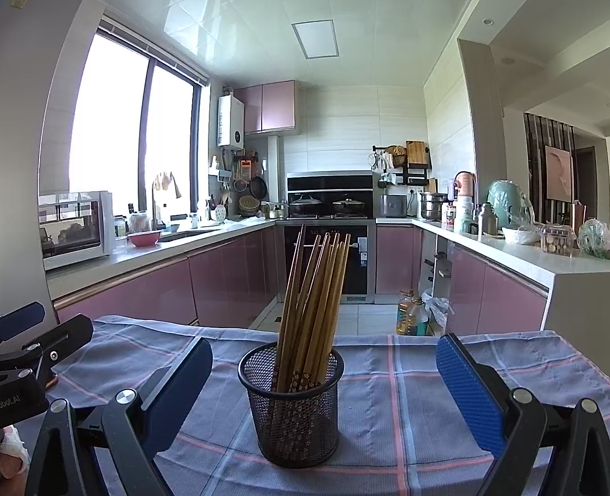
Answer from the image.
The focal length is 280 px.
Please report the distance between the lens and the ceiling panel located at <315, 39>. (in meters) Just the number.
1.73
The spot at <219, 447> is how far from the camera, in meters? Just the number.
0.21
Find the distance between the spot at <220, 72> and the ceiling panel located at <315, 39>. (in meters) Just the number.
0.99
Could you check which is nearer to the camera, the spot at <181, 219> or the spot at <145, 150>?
spot at <145, 150>
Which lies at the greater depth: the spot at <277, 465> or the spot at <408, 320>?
spot at <408, 320>
